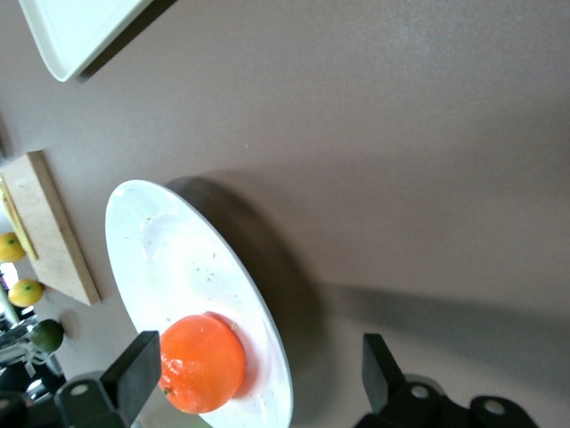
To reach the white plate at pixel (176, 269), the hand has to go left.
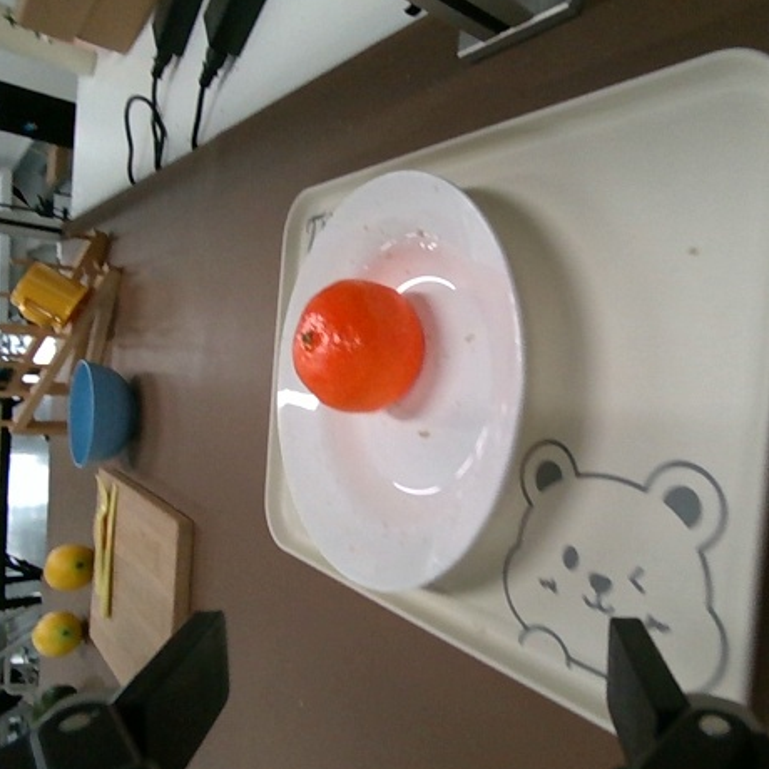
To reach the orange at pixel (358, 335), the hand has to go left.
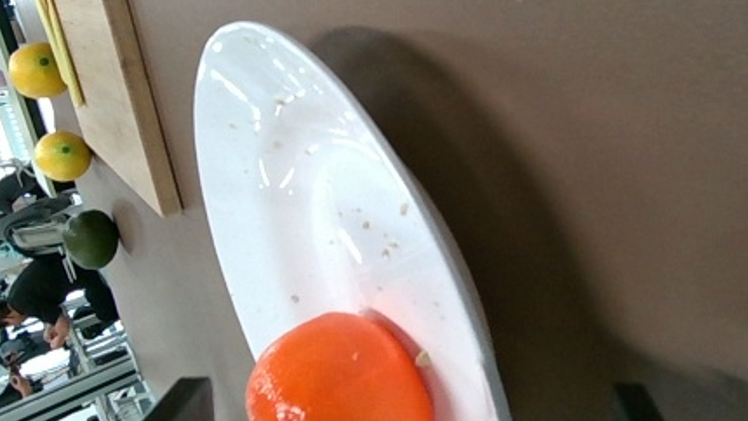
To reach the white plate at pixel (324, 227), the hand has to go left.
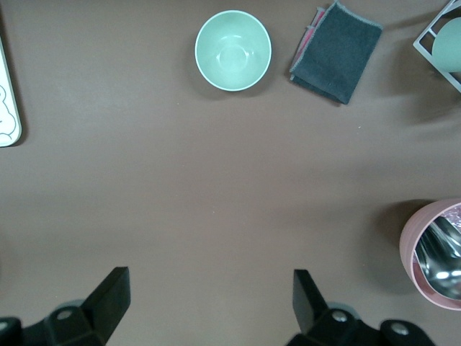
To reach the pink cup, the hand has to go right.
